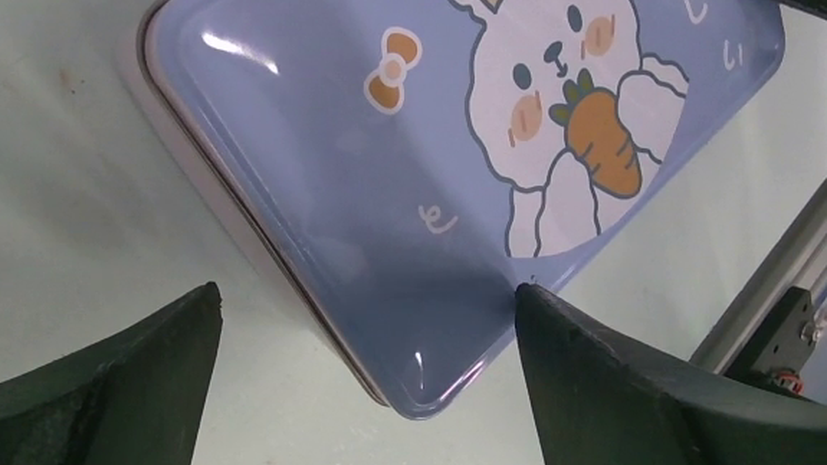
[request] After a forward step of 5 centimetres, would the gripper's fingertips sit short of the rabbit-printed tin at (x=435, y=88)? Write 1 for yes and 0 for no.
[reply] 0
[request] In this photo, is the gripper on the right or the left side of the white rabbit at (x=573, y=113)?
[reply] Left.
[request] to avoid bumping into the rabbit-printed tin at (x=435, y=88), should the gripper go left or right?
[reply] Left.
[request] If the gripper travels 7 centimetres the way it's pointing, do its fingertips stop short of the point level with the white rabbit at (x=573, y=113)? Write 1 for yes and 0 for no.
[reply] 0
